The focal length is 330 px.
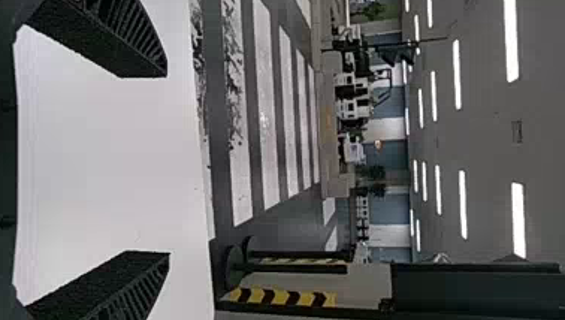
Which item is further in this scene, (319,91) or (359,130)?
(359,130)

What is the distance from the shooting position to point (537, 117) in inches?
123.02

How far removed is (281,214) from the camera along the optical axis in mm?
3900

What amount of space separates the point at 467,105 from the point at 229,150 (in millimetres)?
4620

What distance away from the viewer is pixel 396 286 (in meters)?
1.505

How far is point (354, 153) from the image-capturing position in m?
9.323

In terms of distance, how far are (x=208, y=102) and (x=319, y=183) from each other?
172.46 inches

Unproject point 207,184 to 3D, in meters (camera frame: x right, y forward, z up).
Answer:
(-0.514, 2.229, -0.168)

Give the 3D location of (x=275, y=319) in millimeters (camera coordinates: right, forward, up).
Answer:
(-49, 2370, -1171)

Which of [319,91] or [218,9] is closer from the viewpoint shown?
[218,9]

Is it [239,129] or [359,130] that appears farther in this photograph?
[359,130]

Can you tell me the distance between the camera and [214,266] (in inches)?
89.72

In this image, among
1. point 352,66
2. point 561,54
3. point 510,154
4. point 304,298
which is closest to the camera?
point 304,298

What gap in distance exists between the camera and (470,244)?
5.589 metres

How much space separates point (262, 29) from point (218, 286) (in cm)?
263.7

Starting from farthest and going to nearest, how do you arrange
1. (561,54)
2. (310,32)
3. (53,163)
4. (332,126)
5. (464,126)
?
(332,126) → (310,32) → (464,126) → (561,54) → (53,163)

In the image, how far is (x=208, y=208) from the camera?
224.2cm

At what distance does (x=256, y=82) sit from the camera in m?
3.277

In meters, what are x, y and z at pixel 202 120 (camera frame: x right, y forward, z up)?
(-0.545, 2.230, 0.271)

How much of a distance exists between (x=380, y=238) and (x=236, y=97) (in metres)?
12.330

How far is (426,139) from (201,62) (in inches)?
343.40

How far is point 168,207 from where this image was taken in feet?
1.964

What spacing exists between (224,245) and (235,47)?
166.8cm
